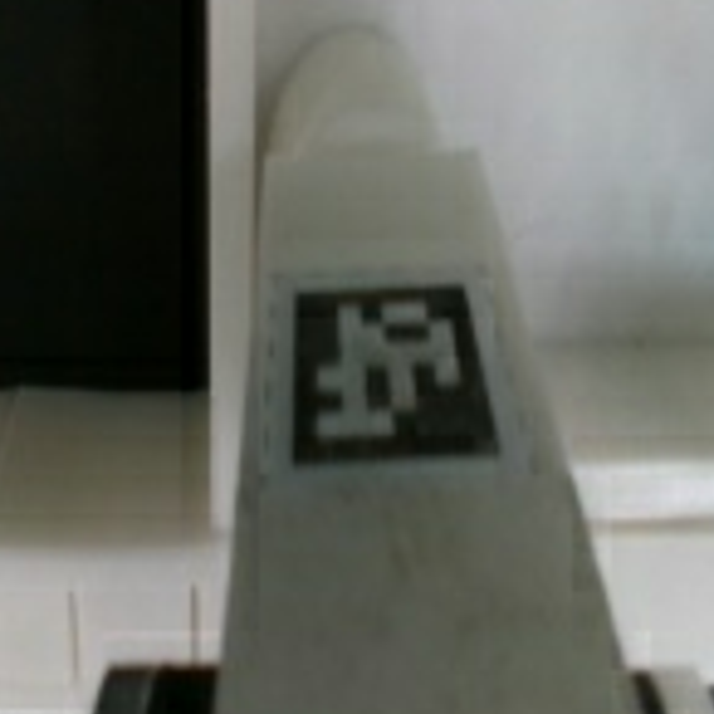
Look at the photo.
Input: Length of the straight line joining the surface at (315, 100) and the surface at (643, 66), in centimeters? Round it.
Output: 6 cm
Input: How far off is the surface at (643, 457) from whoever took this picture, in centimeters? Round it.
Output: 14 cm
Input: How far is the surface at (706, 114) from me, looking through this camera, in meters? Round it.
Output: 0.15 m
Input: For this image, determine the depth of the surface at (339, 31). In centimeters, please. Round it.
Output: 13 cm
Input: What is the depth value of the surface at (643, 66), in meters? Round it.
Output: 0.14 m
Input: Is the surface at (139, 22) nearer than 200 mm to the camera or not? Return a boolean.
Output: True
